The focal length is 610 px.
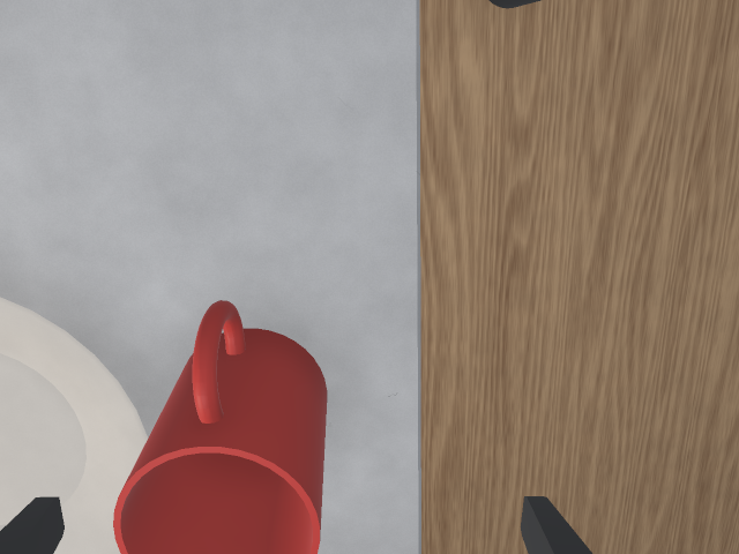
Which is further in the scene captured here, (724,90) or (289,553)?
(724,90)

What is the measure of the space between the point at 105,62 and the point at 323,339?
7.05 inches

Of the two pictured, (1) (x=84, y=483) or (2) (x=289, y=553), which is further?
(1) (x=84, y=483)

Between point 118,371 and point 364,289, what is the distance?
14.9 cm

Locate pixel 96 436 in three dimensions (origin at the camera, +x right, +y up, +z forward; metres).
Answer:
(-0.159, -0.093, 0.350)

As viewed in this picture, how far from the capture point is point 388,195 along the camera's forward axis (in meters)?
0.315

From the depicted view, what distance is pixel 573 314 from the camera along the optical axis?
3.659ft

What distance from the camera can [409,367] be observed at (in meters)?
0.350

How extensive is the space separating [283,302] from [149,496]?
117mm

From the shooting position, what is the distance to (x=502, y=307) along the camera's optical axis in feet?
3.627

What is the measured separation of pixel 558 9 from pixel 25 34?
846 millimetres

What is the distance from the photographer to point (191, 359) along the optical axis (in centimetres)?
33.1

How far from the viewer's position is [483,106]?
0.984 metres

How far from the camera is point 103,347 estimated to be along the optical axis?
13.34 inches

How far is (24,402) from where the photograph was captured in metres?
0.344

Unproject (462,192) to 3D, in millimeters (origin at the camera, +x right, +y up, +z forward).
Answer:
(154, 141, 1030)

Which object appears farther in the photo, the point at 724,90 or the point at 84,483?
the point at 724,90

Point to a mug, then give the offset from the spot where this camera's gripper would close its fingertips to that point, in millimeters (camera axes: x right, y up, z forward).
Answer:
(247,425), offset (-34, -11, 122)
